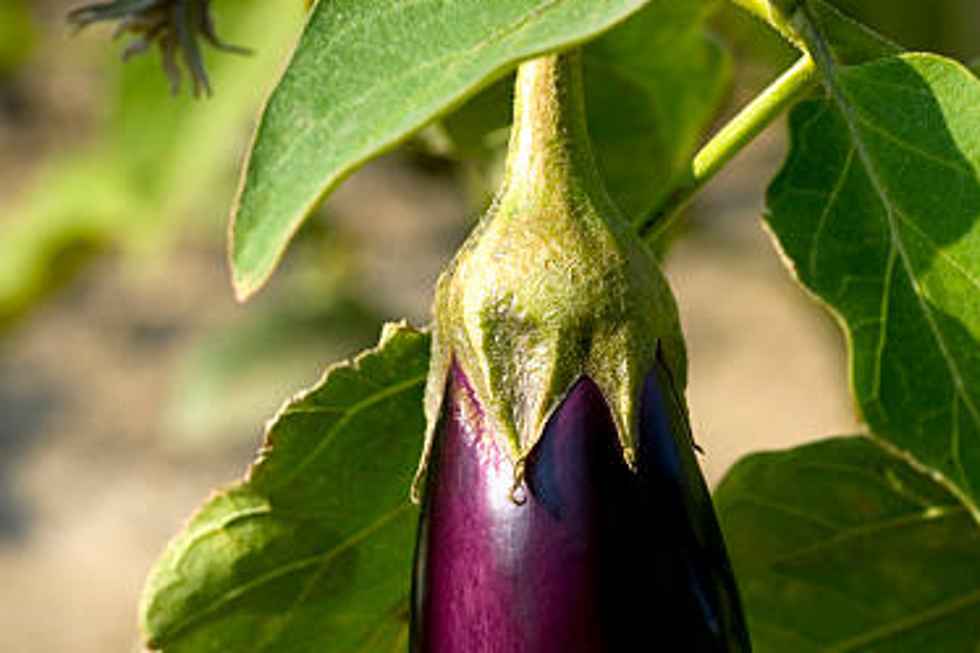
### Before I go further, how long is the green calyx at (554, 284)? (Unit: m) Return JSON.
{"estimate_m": 0.083}

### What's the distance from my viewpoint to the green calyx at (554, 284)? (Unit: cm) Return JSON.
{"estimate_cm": 67.6}

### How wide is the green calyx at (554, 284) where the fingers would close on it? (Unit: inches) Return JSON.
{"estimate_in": 1.8}

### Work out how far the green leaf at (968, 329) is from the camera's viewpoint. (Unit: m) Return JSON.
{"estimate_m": 0.668}

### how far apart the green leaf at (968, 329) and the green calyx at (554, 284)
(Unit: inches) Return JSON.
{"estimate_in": 3.2}

